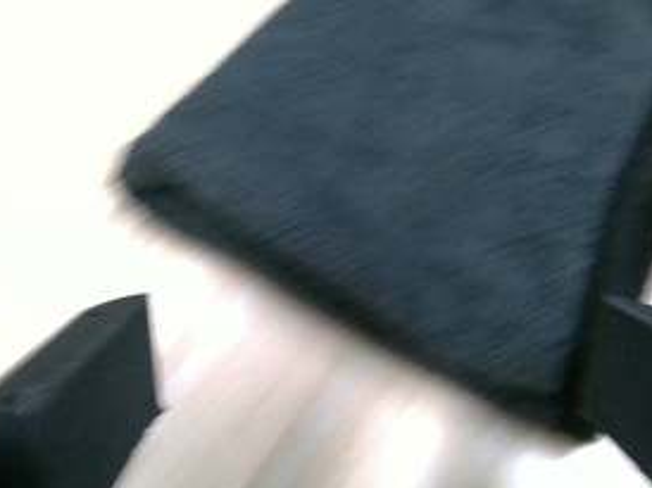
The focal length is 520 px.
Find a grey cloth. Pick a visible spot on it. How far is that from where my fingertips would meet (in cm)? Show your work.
Where the fingertips would meet: at (370, 320), depth ≈ 11.4 cm
Grey cloth: at (405, 153), depth ≈ 16.4 cm
Ahead = object depth - fingertip depth = 16.4 - 11.4 = 5.0 cm
Right of the fingertips ≈ 1.6 cm
Down from the fingertips ≈ -5.0 cm
Total distance = √(ahead² + right² + down²) = √(5.0² + 1.6² + (-5.0)²) = 7.2 cm
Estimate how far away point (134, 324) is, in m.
0.087
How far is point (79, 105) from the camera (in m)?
0.190
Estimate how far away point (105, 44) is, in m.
0.207
